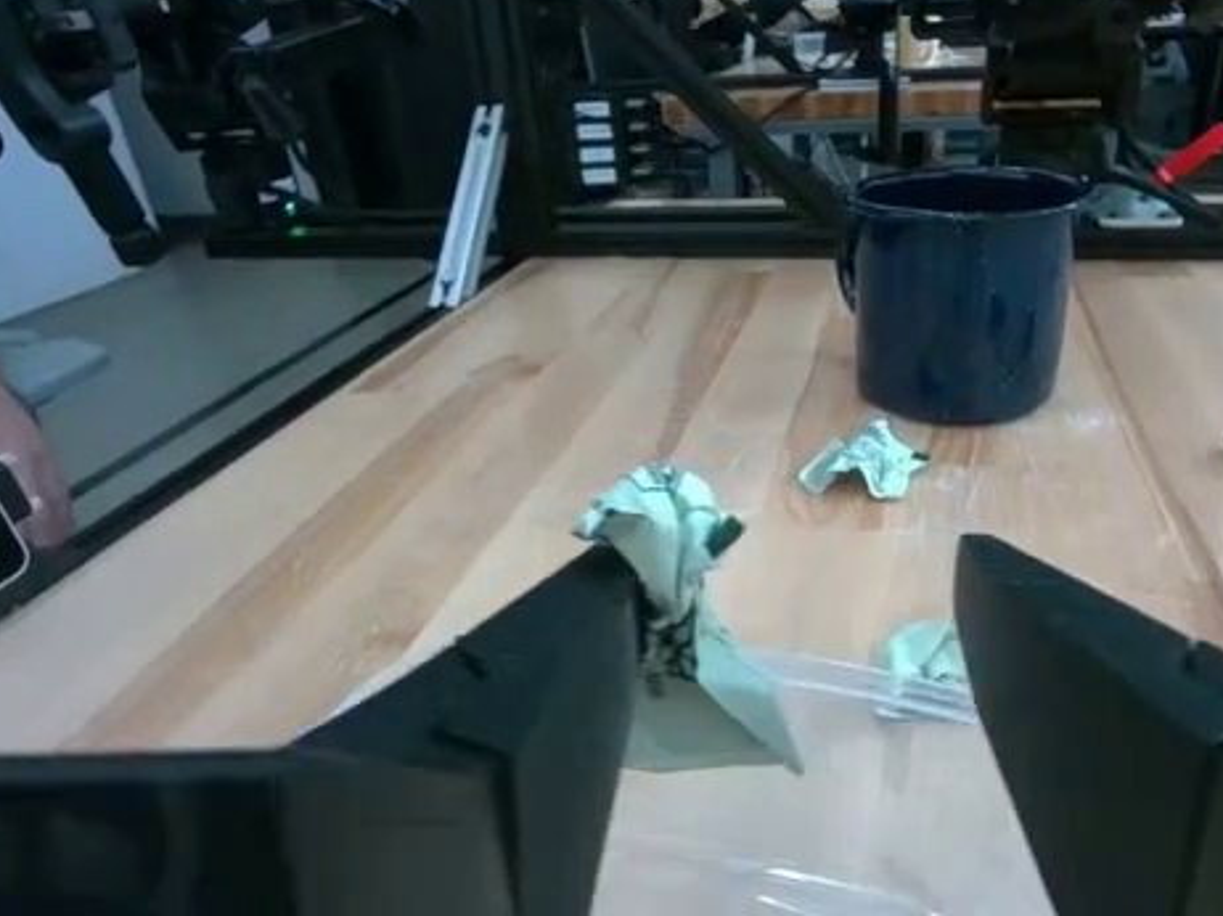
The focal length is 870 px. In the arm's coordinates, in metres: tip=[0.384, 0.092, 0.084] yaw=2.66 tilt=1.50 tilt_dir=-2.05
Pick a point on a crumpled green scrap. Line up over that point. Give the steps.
Crumpled green scrap: pixel (663, 536)
Spot straight below the gripper: below the picture
Offset right in the picture ≈ -0.018 m
Offset up in the picture ≈ -0.004 m
Picture right, in the arm's axes = (cos(yaw), sin(yaw)) = (cos(2.66), sin(2.66)) = (-0.886, 0.463)
Picture up, in the arm's axes = (-sin(yaw), cos(yaw)) = (-0.463, -0.886)
Move = offset right × picture right + offset up × picture up = -0.018 × (-0.886, 0.463) + (-0.004) × (-0.463, -0.886) = (0.018, -0.005) m
Target = tip + move = (0.384, 0.092) + (0.018, -0.005) = (0.402, 0.087) m
Distance to move = √(0.018² + (-0.005)²) = 0.019 m
Lined up before the move (within 0.02 m)? 0.019 < 0.02, so yes
